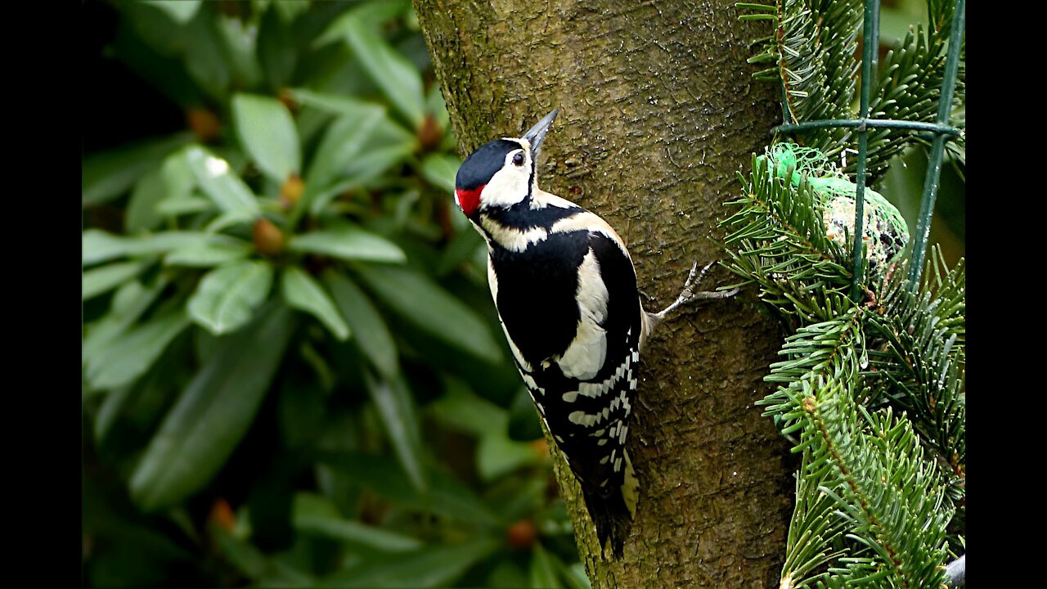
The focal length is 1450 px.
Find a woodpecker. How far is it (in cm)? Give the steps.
Position in the image: (568, 316)
Edges: (508, 137), (621, 555)
Apparent size = √((621 - 508)² + (555 - 137)²) = 433 px
Actual size ≈ 19.4 cm
Depth = focal length × actual size / apparent size = 1450 × 19.4 / 433 = 65.0 cm
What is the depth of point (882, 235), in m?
0.607
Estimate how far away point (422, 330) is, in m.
0.876
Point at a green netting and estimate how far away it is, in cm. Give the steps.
Position in the image: (843, 204)
Edges: (775, 144), (900, 254)
Apparent size = √((900 - 775)² + (254 - 144)²) = 167 px
Actual size ≈ 7.0 cm
Depth = focal length × actual size / apparent size = 1450 × 7.0 / 167 = 60.8 cm
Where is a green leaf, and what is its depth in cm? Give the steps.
Position in the image: (212, 412)
Edges: (142, 508), (285, 307)
Apparent size = √((285 - 142)² + (508 - 307)²) = 247 px
Actual size ≈ 14.8 cm
Depth = focal length × actual size / apparent size = 1450 × 14.8 / 247 = 86.9 cm
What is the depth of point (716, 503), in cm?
60.6
